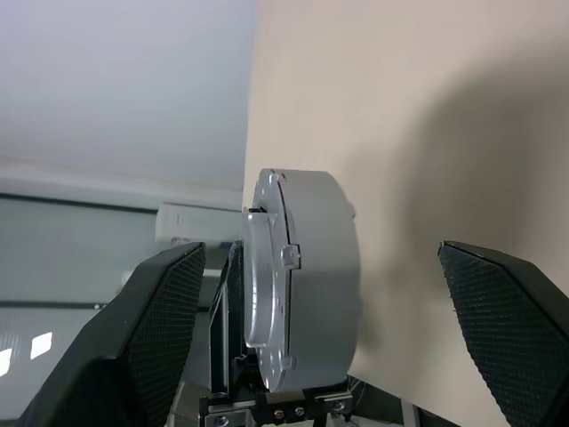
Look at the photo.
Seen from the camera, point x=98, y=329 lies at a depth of 2.4 in.
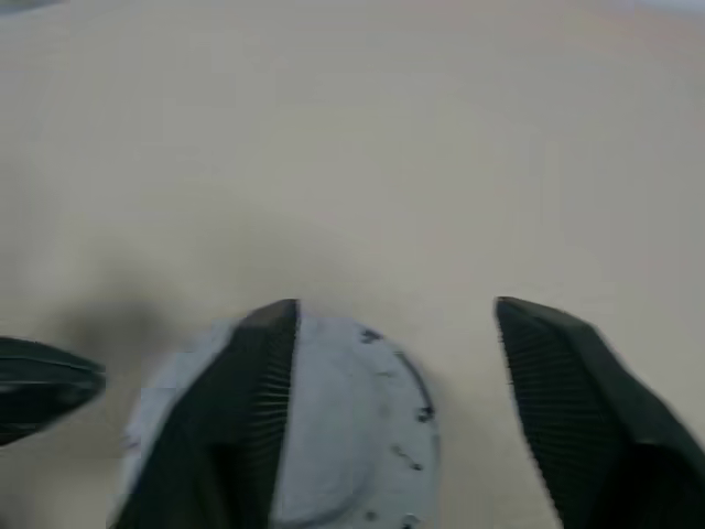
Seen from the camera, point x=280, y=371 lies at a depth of 3.1 in.
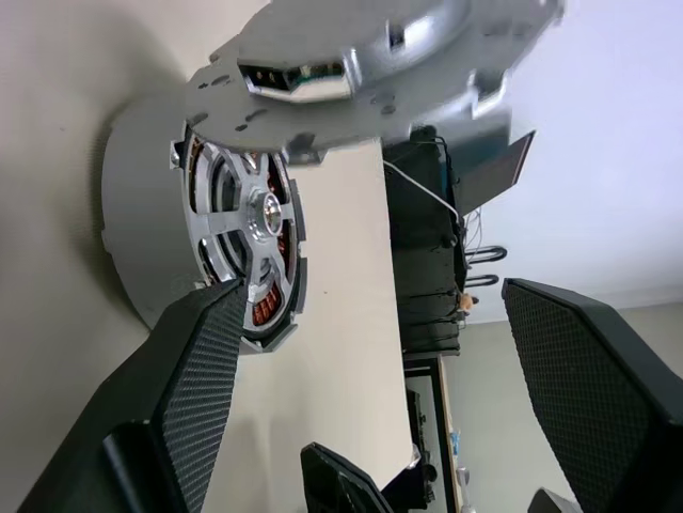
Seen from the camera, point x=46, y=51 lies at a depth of 4.1 in.
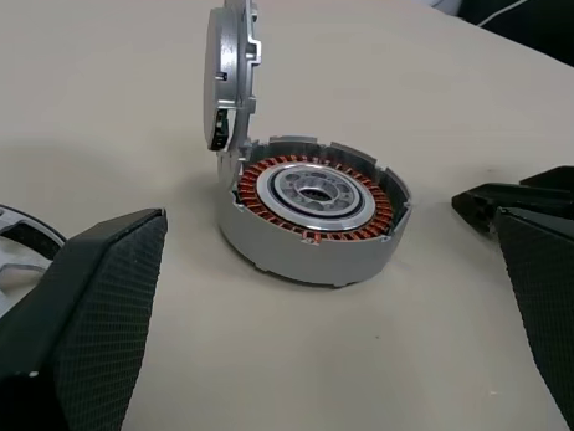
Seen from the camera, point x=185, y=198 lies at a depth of 10.0 in.
